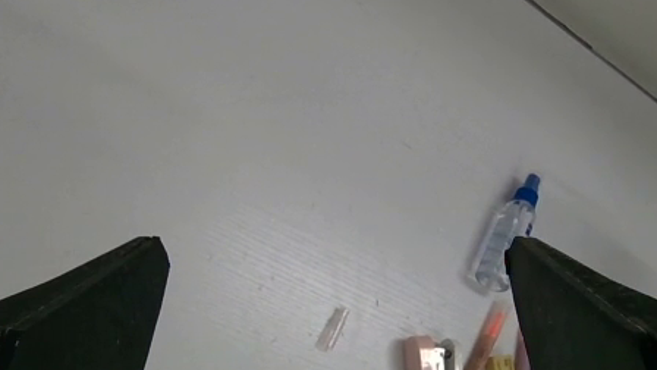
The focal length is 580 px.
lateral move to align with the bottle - right 146 millimeters
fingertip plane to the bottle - 222 millimeters
